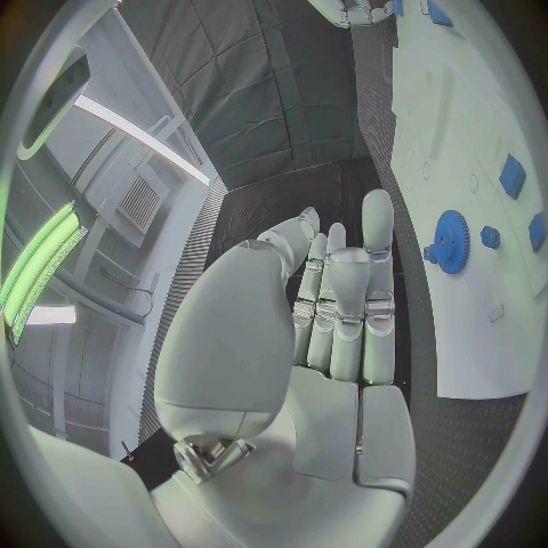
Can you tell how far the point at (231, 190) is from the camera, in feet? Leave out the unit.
4.5
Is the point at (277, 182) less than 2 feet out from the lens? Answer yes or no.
no
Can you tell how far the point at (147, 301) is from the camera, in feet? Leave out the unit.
4.0
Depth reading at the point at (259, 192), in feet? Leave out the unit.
3.9
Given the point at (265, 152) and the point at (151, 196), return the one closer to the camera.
point at (265, 152)
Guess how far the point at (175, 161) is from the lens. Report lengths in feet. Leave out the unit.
4.0
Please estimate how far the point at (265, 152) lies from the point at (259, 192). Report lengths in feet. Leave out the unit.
0.9
